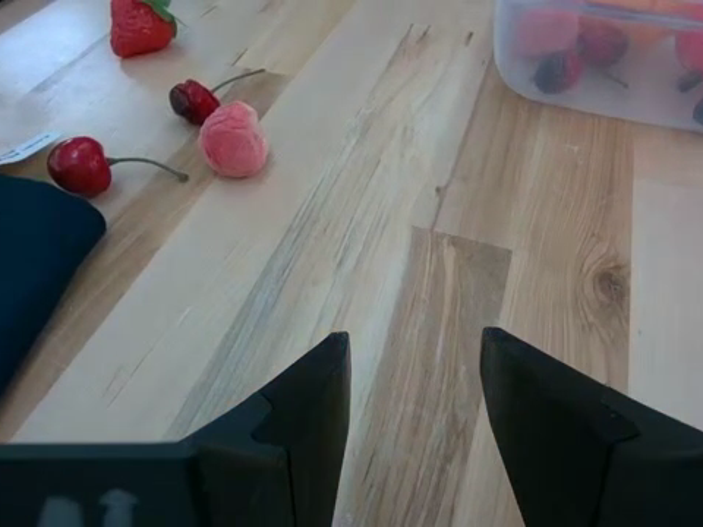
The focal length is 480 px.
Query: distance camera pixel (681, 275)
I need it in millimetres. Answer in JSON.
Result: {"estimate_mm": 172}
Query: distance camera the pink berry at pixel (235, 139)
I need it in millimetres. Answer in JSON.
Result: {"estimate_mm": 199}
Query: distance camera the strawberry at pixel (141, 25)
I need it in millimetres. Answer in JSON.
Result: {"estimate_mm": 264}
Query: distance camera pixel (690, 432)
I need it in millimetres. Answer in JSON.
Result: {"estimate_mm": 59}
